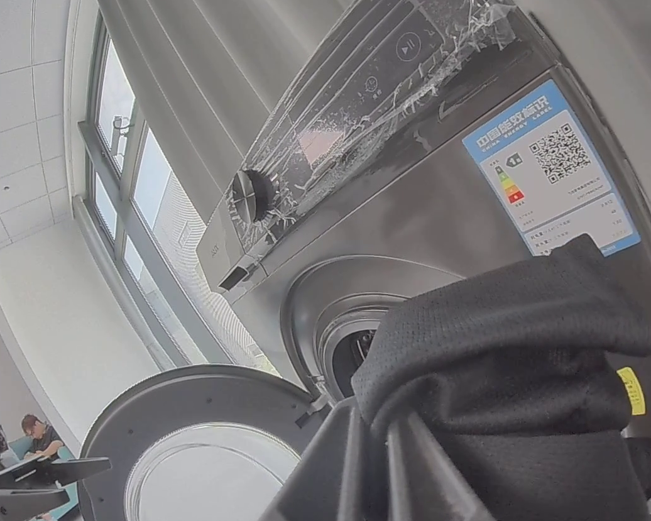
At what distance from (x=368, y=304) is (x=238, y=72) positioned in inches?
34.00

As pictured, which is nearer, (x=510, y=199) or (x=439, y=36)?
(x=439, y=36)

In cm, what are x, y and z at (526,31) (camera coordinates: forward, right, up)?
(13.1, 10.7, 12.5)

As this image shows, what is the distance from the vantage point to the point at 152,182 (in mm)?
2274

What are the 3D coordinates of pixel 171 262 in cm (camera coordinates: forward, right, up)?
(264.5, -128.9, -3.0)

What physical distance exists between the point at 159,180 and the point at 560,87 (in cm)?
248.2

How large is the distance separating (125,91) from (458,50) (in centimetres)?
251.3

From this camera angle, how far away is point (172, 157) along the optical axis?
123.6 centimetres

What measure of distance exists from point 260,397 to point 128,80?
1.488m

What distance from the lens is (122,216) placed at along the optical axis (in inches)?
103.84

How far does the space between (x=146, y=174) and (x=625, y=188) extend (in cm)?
269.9

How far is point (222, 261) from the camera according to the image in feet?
1.622

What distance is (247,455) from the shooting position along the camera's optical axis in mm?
434

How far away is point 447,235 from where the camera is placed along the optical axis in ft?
0.743

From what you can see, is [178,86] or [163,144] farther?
[163,144]

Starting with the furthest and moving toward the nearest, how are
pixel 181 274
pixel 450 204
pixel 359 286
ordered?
pixel 181 274 → pixel 359 286 → pixel 450 204

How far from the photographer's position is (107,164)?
2563 millimetres

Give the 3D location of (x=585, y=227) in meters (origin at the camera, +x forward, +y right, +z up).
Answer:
(0.156, 0.154, 0.017)

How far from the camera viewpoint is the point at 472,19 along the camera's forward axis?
13.5 cm

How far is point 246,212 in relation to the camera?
1.174 feet

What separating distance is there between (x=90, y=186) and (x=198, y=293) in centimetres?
215.4

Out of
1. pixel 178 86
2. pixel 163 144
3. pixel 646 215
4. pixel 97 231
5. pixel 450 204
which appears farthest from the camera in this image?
pixel 97 231

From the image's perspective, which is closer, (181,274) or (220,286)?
(220,286)
